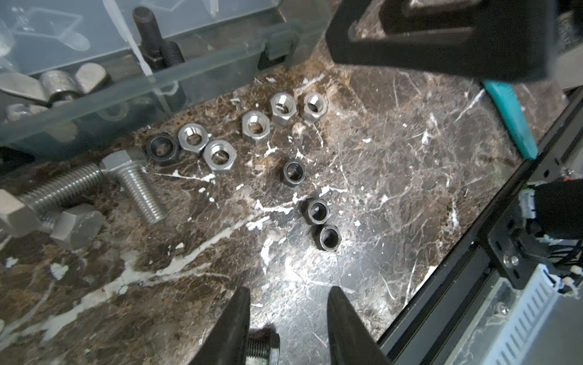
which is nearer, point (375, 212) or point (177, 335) Point (177, 335).
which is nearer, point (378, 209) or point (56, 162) Point (56, 162).
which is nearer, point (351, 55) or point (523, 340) Point (351, 55).
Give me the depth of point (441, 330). I'd say 204 millimetres.
